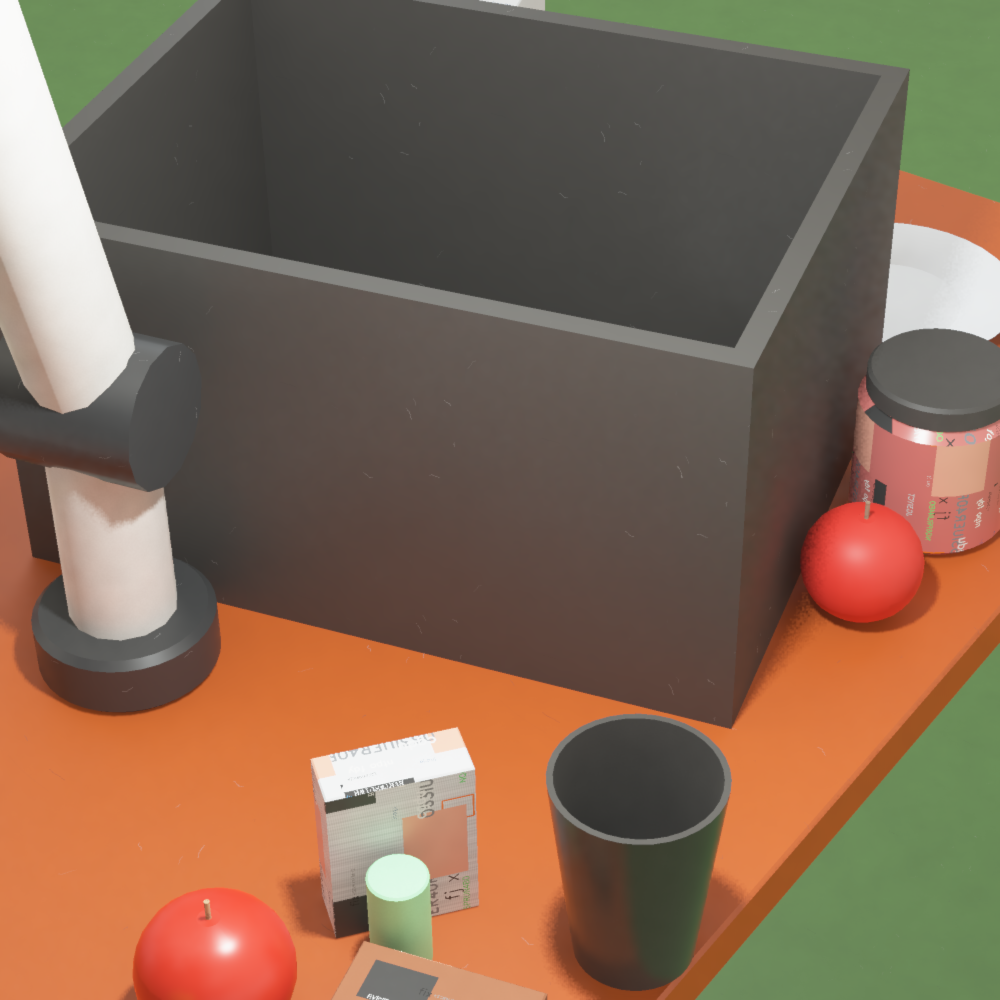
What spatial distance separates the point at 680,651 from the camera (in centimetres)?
118.4

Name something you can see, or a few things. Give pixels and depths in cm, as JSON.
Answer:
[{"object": "box", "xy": [396, 817], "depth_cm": 106.0}, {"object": "cup", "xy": [635, 881], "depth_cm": 101.3}]

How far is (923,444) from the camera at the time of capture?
1.26m

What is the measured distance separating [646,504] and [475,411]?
0.304 ft

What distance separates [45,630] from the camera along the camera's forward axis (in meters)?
1.22

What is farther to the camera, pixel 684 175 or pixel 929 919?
pixel 929 919

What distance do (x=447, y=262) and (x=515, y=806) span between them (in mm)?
422

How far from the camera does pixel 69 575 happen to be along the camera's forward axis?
119.6 centimetres

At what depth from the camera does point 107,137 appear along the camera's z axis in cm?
127.2

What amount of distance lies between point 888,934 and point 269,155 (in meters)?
1.08

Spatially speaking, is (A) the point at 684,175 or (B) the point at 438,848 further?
(A) the point at 684,175

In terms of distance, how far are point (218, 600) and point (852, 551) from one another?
13.29 inches

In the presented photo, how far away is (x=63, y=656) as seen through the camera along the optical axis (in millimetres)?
1204

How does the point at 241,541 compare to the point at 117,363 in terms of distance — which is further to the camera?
the point at 241,541

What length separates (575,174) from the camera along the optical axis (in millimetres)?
1391

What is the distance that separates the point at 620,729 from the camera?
1.06m

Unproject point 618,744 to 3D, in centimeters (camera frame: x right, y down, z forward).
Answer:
(5.3, 10.8, 106.3)

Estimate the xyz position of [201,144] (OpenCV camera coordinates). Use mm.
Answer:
(-172, -205, 1380)
